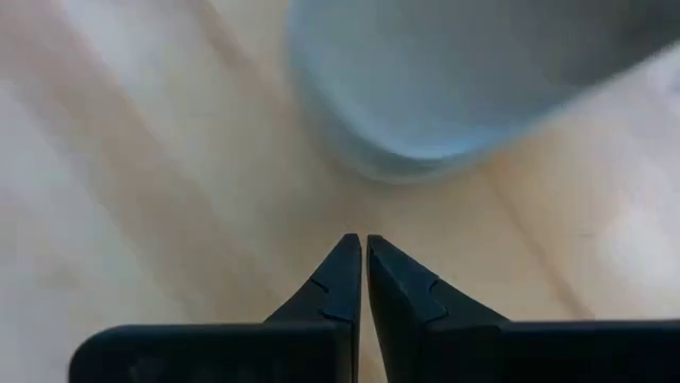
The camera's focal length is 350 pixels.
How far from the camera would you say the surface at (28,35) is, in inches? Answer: 4.5
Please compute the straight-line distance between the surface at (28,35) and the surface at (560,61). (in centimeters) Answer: 18.8
